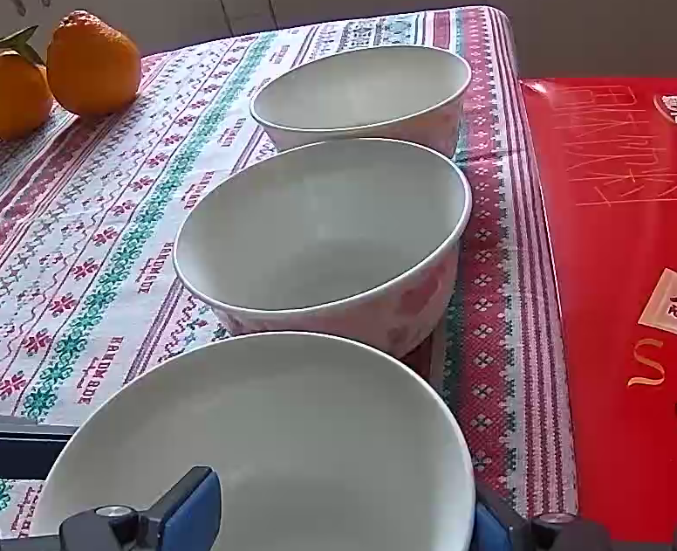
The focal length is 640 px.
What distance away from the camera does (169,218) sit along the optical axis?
36.0 cm

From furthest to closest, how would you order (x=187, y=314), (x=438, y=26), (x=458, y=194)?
(x=438, y=26) > (x=187, y=314) > (x=458, y=194)

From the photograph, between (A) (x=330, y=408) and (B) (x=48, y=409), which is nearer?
(A) (x=330, y=408)

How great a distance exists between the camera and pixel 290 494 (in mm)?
163

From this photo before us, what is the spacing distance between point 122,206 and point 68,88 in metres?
0.185

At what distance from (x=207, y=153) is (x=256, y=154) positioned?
0.040 metres

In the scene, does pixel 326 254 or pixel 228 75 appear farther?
pixel 228 75

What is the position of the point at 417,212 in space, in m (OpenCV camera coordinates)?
(0.031, -0.025, 0.255)

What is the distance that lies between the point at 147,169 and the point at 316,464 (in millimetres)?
305

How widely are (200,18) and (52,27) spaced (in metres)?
0.309

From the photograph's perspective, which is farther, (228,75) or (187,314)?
(228,75)

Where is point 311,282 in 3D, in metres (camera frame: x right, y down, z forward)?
(-0.012, 0.003, 0.275)

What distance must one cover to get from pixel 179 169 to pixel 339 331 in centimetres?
24.8

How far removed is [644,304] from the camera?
25.3 centimetres

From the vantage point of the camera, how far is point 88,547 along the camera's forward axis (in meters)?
0.082

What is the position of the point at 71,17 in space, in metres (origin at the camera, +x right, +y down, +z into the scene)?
(-0.222, -0.220, 0.484)

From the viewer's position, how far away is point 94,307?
311 millimetres

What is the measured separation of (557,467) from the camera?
0.622ft

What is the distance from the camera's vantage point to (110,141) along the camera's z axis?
0.473 metres

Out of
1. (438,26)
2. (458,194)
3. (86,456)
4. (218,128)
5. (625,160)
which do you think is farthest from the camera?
(438,26)

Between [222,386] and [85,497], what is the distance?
4.8 cm

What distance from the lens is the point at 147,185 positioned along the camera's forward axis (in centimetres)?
40.0

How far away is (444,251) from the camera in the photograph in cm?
19.9
